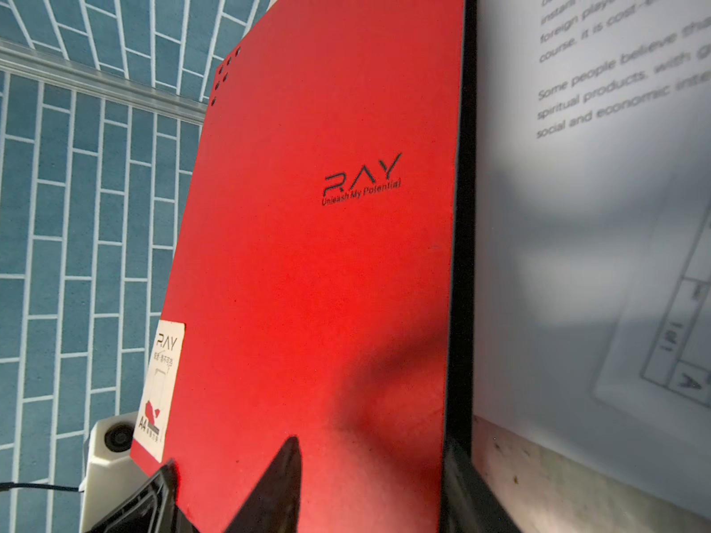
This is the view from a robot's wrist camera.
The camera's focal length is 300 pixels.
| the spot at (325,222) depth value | 0.130 meters |
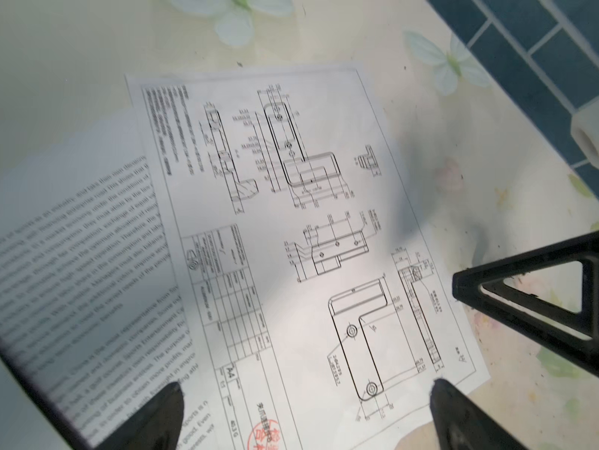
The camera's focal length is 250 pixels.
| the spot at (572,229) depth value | 0.277 meters |
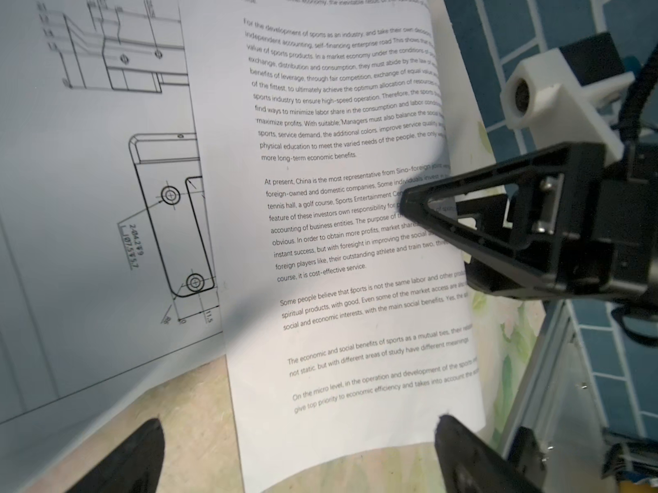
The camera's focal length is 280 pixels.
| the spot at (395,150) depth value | 0.190 meters |
